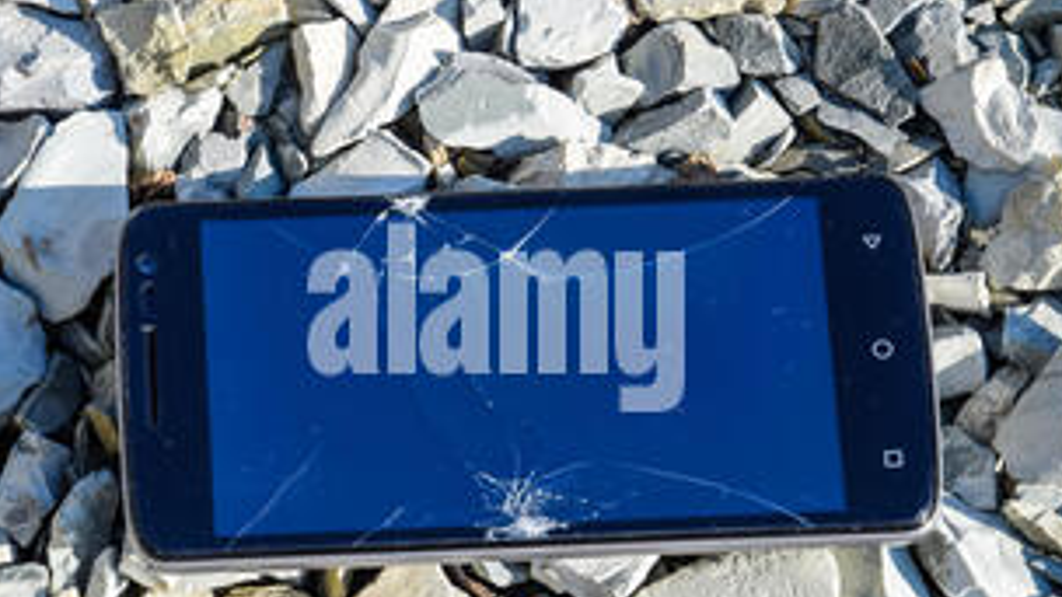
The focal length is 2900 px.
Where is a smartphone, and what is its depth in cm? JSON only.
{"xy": [522, 375], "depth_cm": 51.4}
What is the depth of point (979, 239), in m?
0.54
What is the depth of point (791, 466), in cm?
51.2
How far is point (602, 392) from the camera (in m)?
0.51
